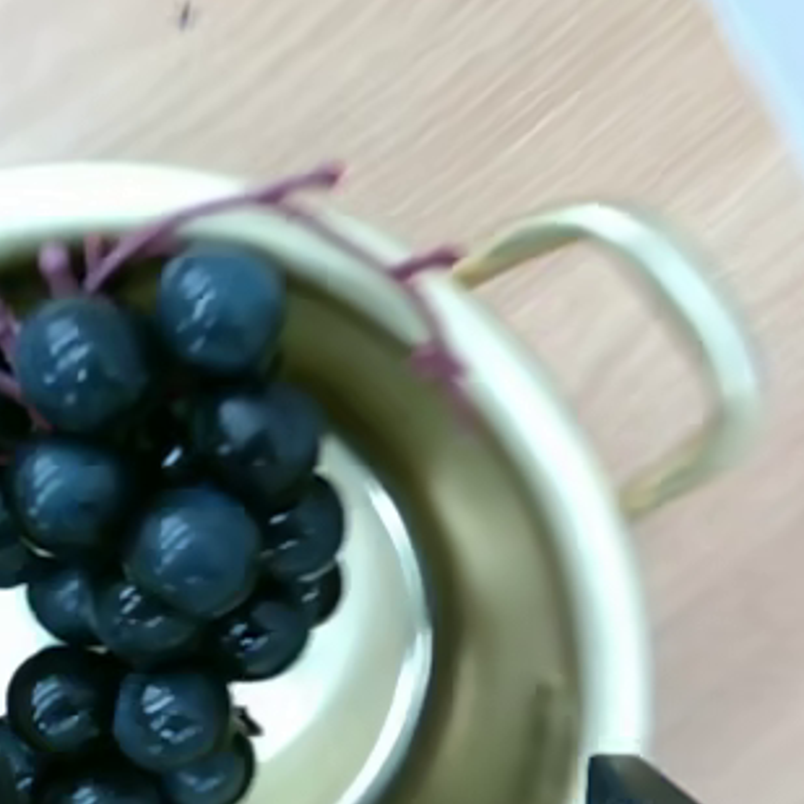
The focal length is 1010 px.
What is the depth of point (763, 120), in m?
0.261
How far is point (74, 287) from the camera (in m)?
0.154
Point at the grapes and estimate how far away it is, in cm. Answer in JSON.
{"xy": [139, 641], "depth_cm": 16.0}
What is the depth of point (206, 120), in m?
0.225
